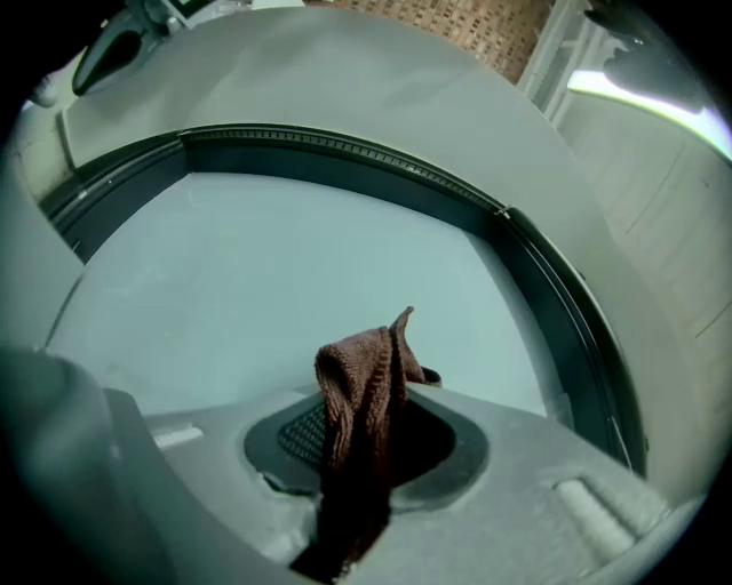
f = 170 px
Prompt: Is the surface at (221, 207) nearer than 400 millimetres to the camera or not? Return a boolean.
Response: true

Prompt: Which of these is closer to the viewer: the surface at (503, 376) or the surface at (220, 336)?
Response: the surface at (220, 336)

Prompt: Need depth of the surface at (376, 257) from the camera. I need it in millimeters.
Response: 209 millimetres from the camera.

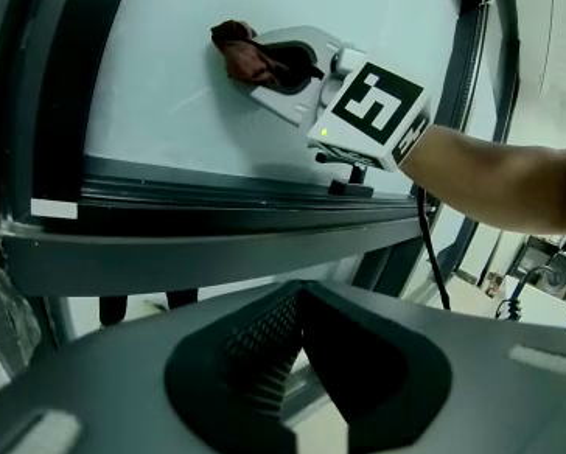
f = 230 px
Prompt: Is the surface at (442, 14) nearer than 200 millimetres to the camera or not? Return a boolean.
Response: false

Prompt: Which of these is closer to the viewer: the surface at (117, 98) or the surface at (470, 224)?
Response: the surface at (117, 98)

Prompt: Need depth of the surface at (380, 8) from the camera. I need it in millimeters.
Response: 291 millimetres from the camera.

